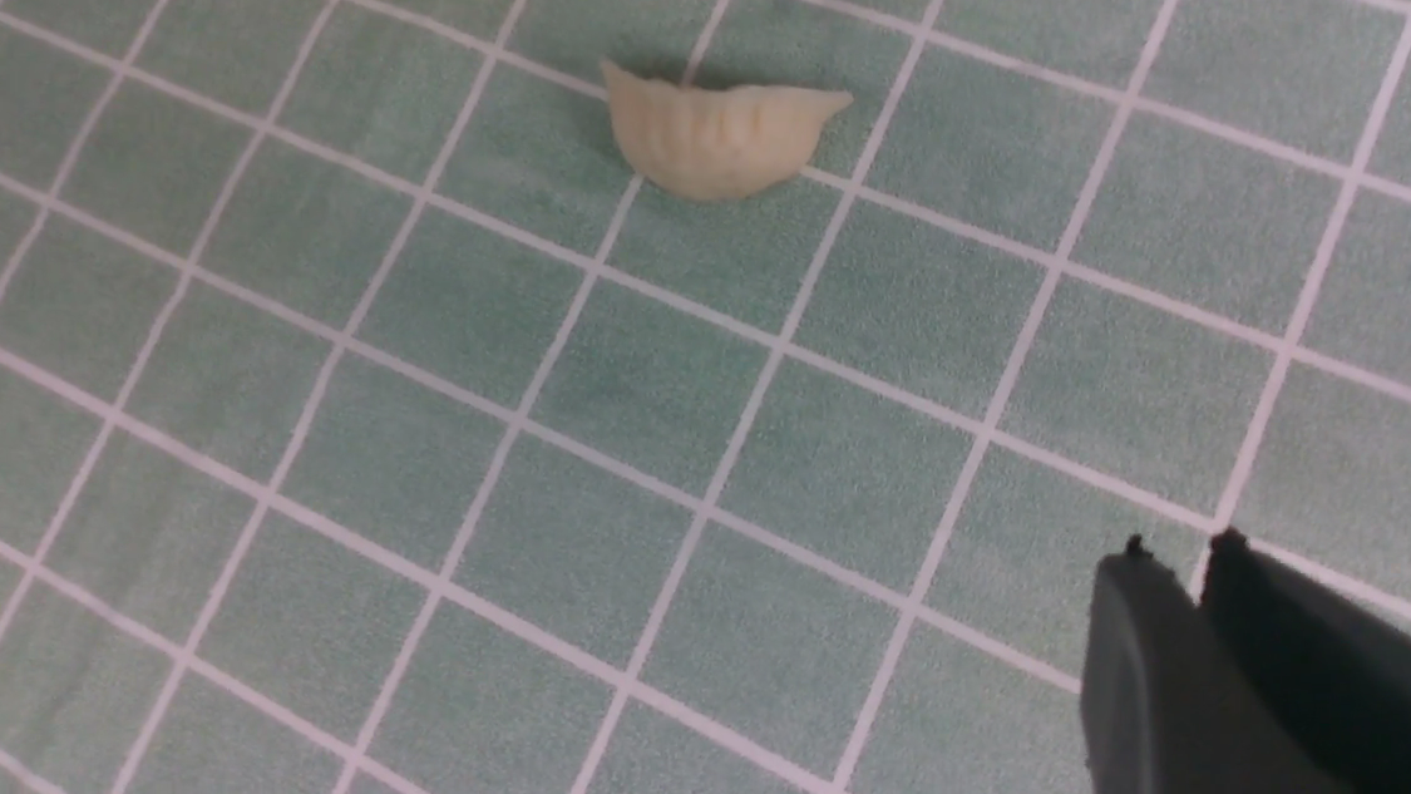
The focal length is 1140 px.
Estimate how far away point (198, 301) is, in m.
0.28
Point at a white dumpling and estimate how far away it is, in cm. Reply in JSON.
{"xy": [716, 143], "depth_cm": 23.8}
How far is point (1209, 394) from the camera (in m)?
0.23
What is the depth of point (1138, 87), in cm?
24.6
